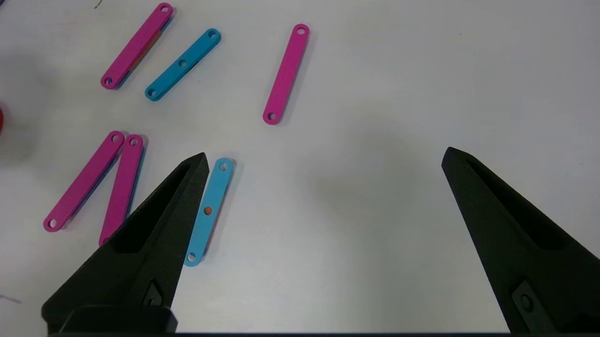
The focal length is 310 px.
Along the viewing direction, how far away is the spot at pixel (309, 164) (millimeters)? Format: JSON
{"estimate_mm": 343}
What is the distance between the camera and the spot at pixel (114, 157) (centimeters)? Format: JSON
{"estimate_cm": 34.6}
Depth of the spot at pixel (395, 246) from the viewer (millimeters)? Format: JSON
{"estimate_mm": 322}
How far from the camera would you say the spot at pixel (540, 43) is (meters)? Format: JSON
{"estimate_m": 0.363}
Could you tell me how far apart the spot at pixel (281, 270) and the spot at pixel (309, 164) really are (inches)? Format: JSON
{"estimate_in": 4.7}
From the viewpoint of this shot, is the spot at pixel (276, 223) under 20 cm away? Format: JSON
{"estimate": false}
